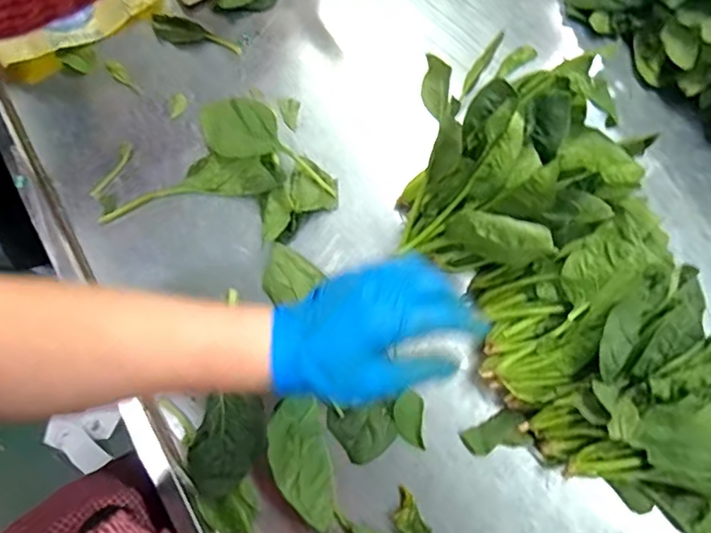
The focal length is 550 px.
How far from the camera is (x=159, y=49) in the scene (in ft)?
2.098

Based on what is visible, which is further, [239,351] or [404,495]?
[404,495]

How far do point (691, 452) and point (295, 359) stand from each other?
347 mm

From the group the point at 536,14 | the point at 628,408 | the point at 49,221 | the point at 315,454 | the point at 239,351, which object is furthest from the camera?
the point at 536,14

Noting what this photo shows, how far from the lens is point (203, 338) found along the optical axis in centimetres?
37.5

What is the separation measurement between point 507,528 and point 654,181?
39.1 centimetres

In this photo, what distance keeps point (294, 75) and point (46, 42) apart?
10.95 inches

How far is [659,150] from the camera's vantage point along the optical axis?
0.591m

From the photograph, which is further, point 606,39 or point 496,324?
point 606,39

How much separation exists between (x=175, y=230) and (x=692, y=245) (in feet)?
1.806

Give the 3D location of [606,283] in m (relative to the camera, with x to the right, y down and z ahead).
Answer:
(0.221, 0.014, 0.476)

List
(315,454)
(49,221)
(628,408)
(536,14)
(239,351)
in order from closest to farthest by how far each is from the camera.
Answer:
(239,351) → (628,408) → (315,454) → (49,221) → (536,14)

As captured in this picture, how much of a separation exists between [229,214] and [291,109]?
0.138 m

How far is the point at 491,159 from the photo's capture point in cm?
46.5

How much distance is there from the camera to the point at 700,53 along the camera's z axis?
0.546 m

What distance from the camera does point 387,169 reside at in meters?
0.619

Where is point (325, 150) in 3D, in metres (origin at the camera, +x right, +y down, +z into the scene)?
(-0.032, -0.130, 0.609)

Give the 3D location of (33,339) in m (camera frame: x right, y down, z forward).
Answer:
(-0.182, 0.041, 0.323)

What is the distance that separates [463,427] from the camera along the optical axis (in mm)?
541

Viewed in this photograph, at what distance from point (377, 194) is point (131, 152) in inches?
10.78

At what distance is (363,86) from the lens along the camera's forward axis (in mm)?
682

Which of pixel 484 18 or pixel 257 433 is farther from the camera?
pixel 484 18

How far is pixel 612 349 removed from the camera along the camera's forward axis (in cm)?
45.5
